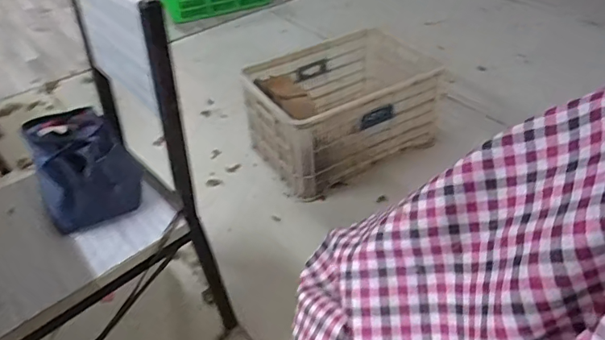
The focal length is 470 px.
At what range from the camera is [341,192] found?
1.503 metres

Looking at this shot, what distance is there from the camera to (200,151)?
64.16 inches

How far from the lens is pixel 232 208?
140.6 cm

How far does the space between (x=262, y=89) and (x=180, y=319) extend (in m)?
0.703

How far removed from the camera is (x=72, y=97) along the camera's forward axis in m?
2.035

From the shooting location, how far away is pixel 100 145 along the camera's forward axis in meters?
0.894

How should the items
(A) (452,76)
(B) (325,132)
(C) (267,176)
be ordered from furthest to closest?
(A) (452,76), (C) (267,176), (B) (325,132)

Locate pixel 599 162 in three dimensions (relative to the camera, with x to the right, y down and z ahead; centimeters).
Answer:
(10.6, -0.3, 17.0)

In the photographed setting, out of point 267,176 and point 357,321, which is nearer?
point 357,321

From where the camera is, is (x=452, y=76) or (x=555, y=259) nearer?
(x=555, y=259)

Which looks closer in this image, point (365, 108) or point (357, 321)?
point (357, 321)

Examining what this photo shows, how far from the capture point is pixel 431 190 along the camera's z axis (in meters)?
0.229

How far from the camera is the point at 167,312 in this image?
118.3 cm

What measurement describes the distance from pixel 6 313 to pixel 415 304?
786 millimetres

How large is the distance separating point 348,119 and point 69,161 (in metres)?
0.783

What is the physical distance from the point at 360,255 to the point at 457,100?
1.701 metres

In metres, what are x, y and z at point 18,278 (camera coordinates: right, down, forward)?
(-0.504, 0.192, 0.839)

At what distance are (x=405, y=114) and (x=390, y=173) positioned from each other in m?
0.203

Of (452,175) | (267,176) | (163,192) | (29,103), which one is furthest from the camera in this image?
(29,103)

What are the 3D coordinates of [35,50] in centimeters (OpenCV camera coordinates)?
(-128.0, -57.3, 226.6)

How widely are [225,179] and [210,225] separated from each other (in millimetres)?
261

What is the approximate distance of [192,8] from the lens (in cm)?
236.4

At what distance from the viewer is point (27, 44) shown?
231.4 cm
